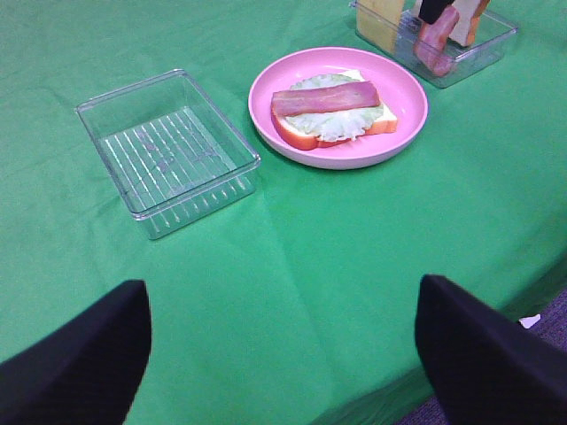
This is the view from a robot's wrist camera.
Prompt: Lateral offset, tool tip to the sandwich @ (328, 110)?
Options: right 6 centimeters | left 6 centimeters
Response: right 6 centimeters

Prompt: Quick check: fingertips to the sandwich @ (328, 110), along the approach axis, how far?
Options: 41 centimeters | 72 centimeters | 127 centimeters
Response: 41 centimeters

